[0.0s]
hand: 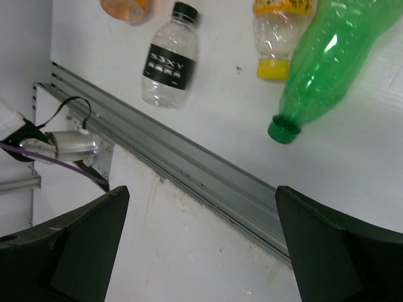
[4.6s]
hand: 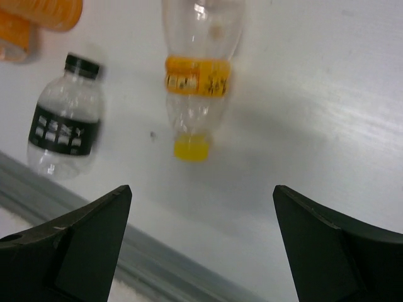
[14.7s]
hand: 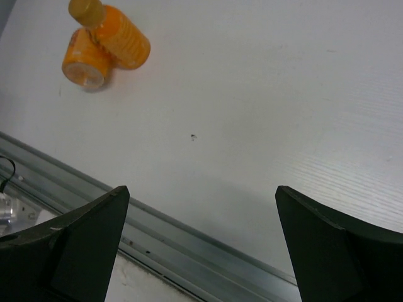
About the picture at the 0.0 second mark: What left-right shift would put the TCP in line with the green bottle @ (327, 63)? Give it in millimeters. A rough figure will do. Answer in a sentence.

The lateral shift required before the jaws line up with the green bottle @ (327, 63) is 103mm right.

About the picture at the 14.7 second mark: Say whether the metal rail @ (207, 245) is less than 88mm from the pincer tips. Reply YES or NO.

NO

